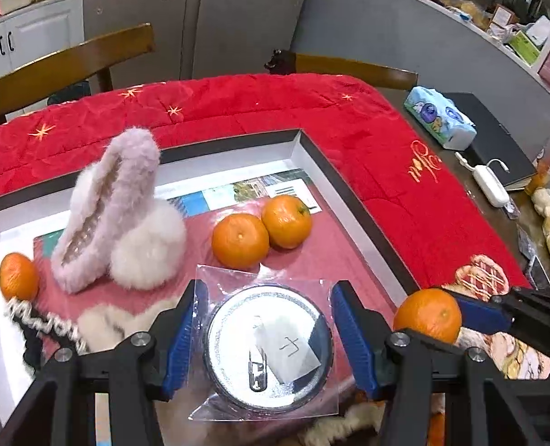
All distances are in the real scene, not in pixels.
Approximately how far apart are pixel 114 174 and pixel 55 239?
0.097 metres

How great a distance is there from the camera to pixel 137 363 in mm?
65

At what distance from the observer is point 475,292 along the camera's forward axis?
24.3 centimetres

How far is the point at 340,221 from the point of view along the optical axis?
0.797 ft

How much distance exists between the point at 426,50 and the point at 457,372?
92.6 centimetres

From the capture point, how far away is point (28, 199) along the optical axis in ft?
0.505

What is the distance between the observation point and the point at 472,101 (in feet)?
1.756

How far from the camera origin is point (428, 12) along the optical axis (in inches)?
22.63

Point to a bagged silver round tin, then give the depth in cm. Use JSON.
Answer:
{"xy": [268, 349], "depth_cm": 9.7}

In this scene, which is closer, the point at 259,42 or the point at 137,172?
the point at 137,172

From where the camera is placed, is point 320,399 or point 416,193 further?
point 416,193

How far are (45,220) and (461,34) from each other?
0.968 m

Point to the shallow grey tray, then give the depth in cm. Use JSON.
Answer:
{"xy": [314, 157], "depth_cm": 25.0}

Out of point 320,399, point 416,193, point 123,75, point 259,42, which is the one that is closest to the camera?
point 320,399

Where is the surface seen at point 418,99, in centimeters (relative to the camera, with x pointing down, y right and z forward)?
(-24.1, 28.6, 45.7)

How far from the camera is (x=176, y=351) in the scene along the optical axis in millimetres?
79

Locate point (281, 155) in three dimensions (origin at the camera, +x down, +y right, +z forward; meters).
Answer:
(-0.065, 0.006, 0.263)

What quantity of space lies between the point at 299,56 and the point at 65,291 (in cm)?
56.0

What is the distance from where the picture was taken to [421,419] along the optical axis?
0.157 feet
